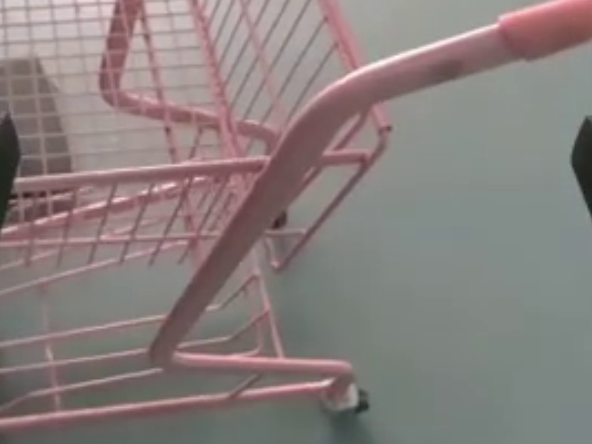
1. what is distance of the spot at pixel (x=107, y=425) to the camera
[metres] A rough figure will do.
1.1 m
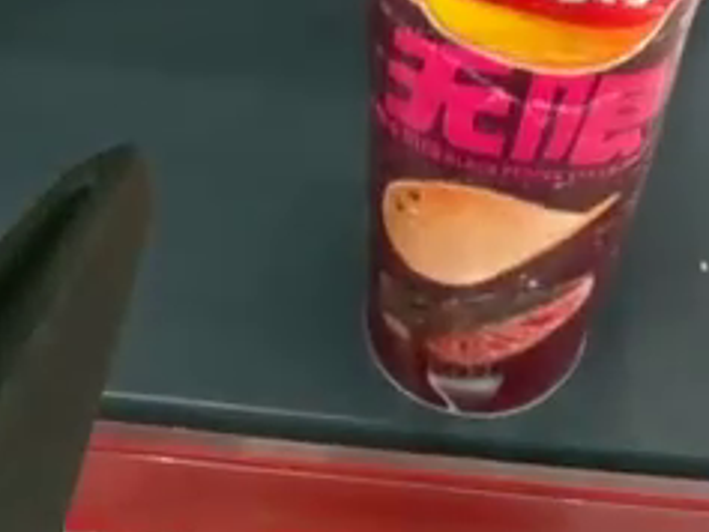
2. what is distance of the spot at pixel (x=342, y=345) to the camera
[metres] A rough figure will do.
0.3 m
